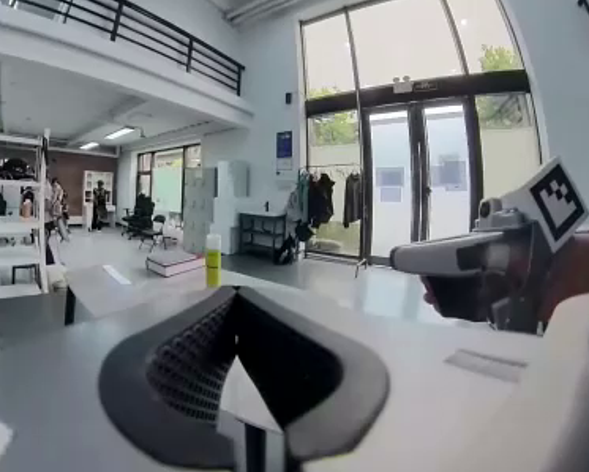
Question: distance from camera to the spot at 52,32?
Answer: 94.3 centimeters

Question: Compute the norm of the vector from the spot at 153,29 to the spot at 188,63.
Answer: 76.6 centimeters

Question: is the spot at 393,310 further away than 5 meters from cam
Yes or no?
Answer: no

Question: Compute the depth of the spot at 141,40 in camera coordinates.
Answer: 202.4 centimeters

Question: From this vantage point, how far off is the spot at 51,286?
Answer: 189.6 centimeters

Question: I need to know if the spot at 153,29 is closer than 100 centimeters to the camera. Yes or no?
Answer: no

